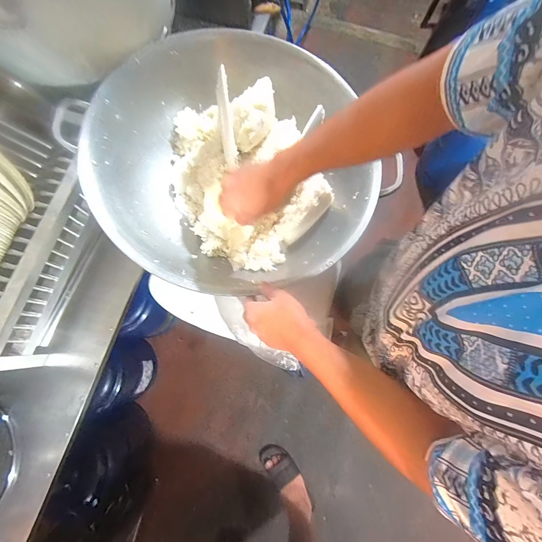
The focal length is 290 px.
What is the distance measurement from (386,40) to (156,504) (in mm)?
2568

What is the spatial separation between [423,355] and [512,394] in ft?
0.37

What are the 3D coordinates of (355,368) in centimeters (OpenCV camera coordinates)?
(11.2, 12.9, 39.0)

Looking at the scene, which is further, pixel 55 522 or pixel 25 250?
pixel 55 522

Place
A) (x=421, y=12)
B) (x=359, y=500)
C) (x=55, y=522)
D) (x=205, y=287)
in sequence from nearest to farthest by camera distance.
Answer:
(x=205, y=287) → (x=55, y=522) → (x=359, y=500) → (x=421, y=12)

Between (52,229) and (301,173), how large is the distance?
1.625ft

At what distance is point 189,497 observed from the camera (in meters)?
1.17

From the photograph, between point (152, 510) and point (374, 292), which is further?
point (152, 510)

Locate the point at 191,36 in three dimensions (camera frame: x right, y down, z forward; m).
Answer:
(-0.167, -0.497, 0.620)

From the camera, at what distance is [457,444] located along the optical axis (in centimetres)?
29.8

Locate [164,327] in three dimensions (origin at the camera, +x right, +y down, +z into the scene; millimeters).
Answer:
(-459, 244, 1266)

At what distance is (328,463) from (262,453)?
0.906 feet

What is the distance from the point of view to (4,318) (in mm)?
517

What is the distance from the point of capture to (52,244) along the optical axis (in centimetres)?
57.4

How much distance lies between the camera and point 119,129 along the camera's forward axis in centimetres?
59.5

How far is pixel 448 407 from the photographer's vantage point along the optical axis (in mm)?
263

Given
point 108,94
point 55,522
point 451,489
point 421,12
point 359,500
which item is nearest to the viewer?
point 451,489

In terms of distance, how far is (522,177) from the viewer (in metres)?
0.21

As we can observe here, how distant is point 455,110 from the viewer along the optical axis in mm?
307

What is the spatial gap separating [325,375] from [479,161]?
29.4cm

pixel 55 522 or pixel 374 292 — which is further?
pixel 55 522

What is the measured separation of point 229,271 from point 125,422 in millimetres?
863

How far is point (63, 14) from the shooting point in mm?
556
